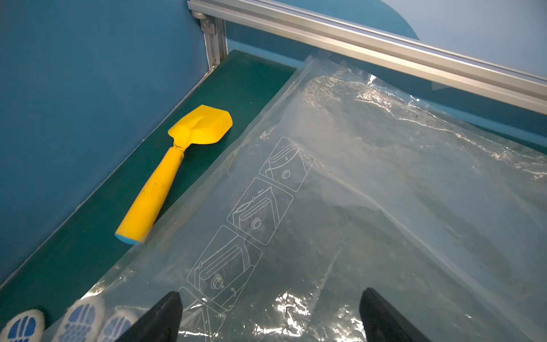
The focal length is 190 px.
Please tell me whether the yellow toy shovel at 174,169 or the spot at 137,138 is farther from the camera.
Options: the spot at 137,138 | the yellow toy shovel at 174,169
the spot at 137,138

Please tell me whether the spot at 347,52 or the blue-dotted white glove at 80,320 is farther from the camera.
Options: the blue-dotted white glove at 80,320 | the spot at 347,52
the spot at 347,52

Please tell me whether the spot at 110,133 or the spot at 198,326 is farther from the camera.
Options: the spot at 198,326 | the spot at 110,133
the spot at 110,133

